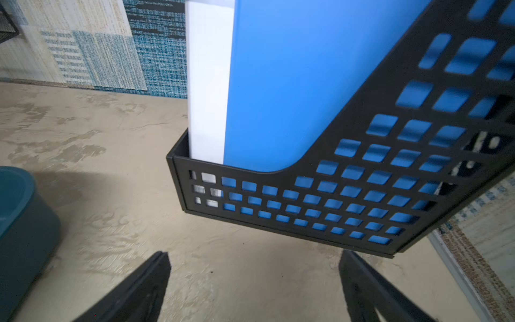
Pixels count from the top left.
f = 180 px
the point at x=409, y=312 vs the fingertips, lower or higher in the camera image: lower
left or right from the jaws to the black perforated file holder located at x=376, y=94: right
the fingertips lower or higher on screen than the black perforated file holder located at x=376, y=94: lower
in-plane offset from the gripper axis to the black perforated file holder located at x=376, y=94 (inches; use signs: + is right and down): (2.8, -2.8)
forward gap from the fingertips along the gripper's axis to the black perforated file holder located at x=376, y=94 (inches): 2.0
